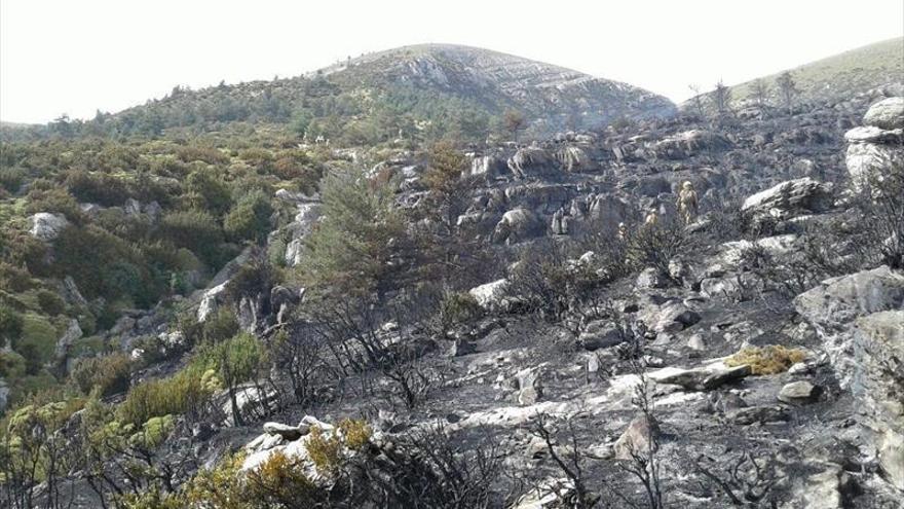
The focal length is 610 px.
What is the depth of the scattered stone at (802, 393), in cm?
544.5
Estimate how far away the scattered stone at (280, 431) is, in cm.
523.4
